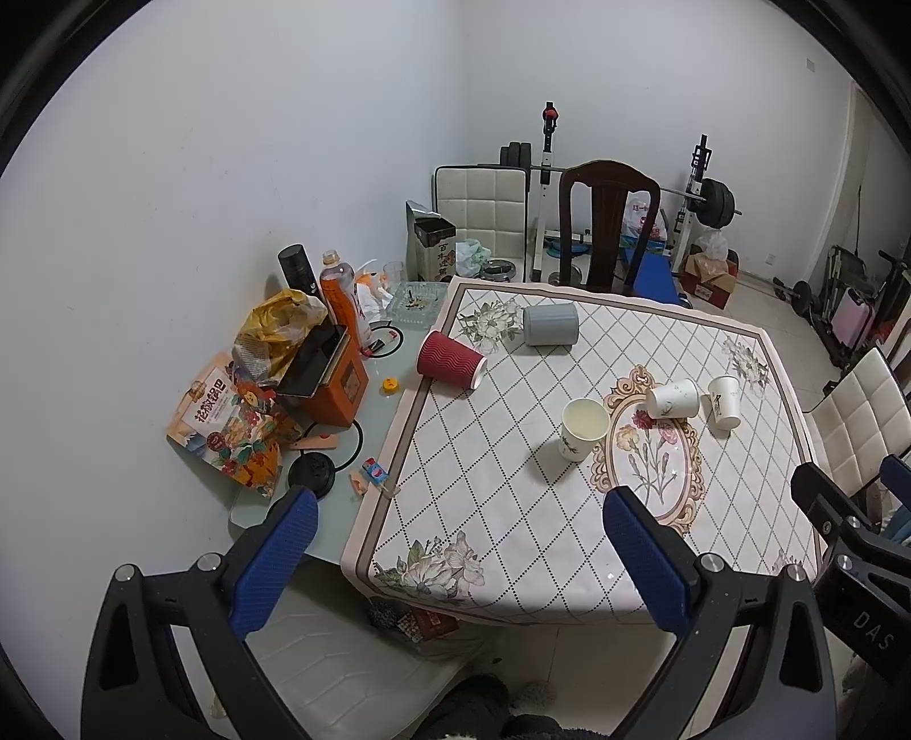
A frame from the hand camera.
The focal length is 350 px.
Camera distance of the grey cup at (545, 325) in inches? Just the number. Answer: 25.9
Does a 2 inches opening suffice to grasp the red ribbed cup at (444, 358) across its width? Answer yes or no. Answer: no
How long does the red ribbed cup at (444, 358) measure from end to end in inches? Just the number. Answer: 4.7
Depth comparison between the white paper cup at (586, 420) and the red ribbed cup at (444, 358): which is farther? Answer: red ribbed cup
